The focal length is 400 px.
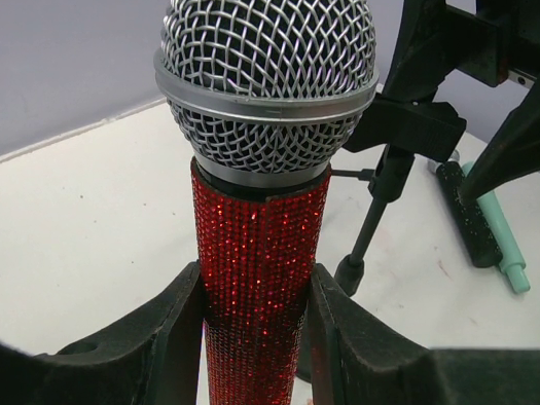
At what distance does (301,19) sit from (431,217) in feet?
1.952

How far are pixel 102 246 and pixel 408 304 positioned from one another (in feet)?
1.312

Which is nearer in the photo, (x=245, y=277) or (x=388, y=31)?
(x=245, y=277)

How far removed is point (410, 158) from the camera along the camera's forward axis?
26.2cm

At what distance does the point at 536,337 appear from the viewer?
488 mm

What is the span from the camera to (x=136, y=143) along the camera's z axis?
0.666 metres

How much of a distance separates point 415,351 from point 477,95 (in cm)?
84.8

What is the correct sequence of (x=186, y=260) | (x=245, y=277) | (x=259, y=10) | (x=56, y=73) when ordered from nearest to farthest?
1. (x=259, y=10)
2. (x=245, y=277)
3. (x=186, y=260)
4. (x=56, y=73)

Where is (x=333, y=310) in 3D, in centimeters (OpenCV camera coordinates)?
(1.6, 2.6, 9.6)

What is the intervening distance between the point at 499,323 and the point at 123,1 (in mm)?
697

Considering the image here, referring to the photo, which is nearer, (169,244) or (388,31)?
(169,244)

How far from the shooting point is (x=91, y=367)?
5.0 centimetres

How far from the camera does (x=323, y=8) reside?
0.266ft

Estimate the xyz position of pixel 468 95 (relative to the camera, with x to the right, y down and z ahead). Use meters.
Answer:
(0.396, -0.214, 0.803)

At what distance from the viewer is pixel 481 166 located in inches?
9.04

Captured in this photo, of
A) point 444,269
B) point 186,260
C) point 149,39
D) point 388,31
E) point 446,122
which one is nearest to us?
point 446,122

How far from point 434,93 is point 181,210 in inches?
14.84

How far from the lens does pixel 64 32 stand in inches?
22.98

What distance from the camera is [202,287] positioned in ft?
0.407

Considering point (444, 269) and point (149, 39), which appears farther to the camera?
point (149, 39)

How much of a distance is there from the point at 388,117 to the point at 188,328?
18.2 cm

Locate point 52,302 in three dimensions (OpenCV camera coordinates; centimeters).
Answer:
(-24.8, 11.5, 45.4)

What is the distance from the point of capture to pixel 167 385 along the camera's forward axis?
8.0 centimetres
